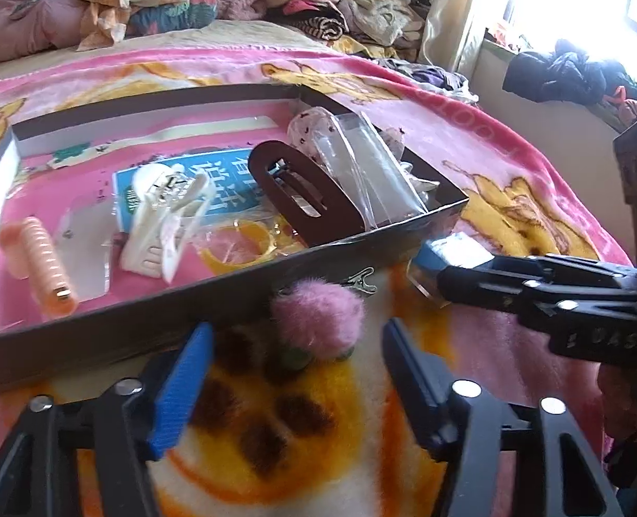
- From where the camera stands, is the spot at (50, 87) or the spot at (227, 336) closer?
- The spot at (227, 336)
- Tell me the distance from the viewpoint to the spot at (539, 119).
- 47.5 in
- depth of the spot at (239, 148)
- 9.8 in
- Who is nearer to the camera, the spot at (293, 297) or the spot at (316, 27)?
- The spot at (293, 297)
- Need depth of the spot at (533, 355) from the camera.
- 6.4 in
